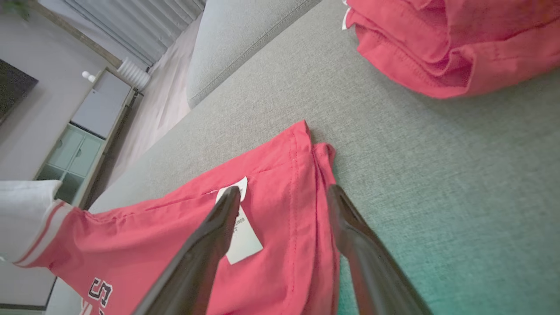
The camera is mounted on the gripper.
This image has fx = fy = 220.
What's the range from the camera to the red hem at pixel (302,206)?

Roughly 14 centimetres

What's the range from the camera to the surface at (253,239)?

Roughly 14 centimetres

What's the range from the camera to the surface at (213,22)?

Roughly 62 centimetres

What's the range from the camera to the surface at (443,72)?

Roughly 11 centimetres

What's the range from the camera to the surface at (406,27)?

Roughly 12 centimetres

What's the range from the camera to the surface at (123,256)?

Roughly 20 centimetres

